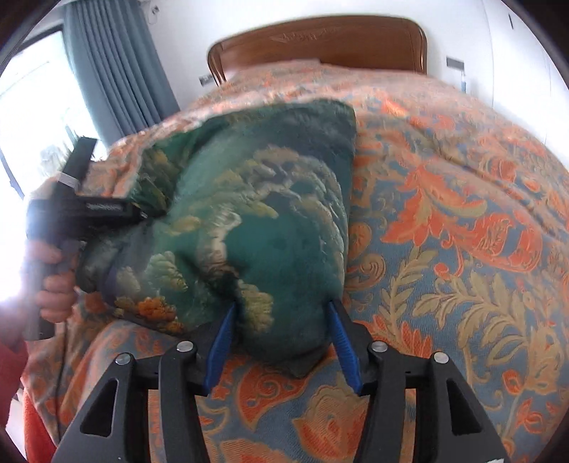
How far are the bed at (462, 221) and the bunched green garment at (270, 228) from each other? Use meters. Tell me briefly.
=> About 0.157 m.
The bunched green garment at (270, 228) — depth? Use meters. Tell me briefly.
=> It's about 0.105 m away.
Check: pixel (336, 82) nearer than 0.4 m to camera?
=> no
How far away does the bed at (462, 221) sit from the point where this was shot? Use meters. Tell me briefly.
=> 0.132 m or so.
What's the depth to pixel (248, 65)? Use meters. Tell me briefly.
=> Depth: 1.330 m.
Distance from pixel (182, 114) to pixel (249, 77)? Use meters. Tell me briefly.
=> Close to 0.508 m.
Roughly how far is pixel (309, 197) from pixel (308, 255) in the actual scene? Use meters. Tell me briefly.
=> It's about 0.039 m.
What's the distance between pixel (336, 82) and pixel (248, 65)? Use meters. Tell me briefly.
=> Just about 1.056 m.
